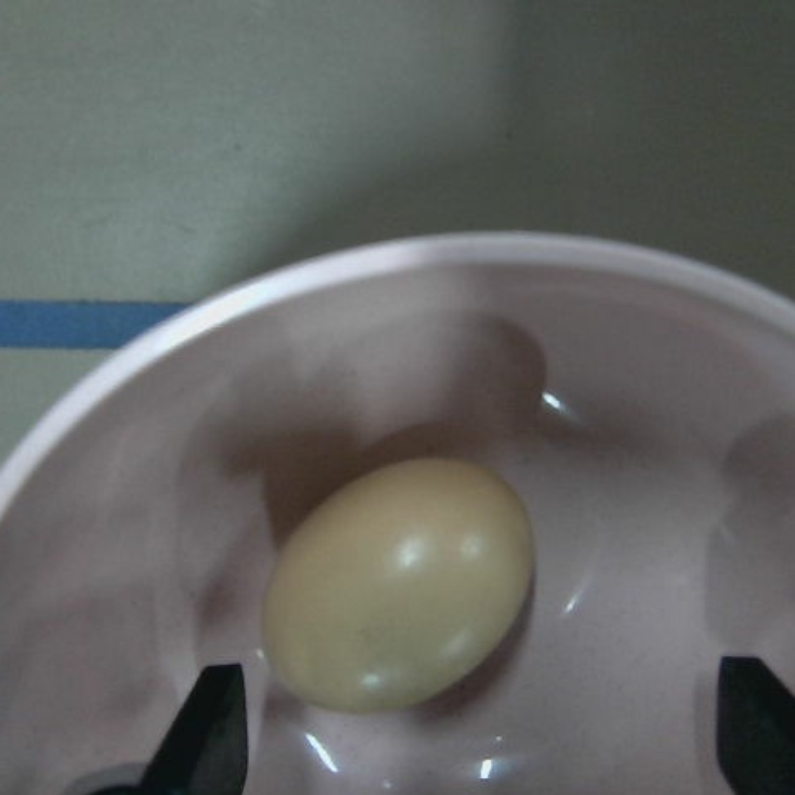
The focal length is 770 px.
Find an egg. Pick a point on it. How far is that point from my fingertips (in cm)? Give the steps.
Where the fingertips would meet: pixel (475, 681), depth ≈ 16.0 cm
Egg: pixel (398, 585), depth ≈ 13.6 cm
Ahead = object depth - fingertip depth = 13.6 - 16.0 = -2.4 cm
Right of the fingertips ≈ -1.5 cm
Down from the fingertips ≈ -2.6 cm
Total distance = √(ahead² + right² + down²) = √((-2.4)² + (-1.5)² + (-2.6)²) = 3.8 cm
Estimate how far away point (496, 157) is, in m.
0.150
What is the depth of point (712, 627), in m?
0.156
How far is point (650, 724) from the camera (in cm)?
16.3
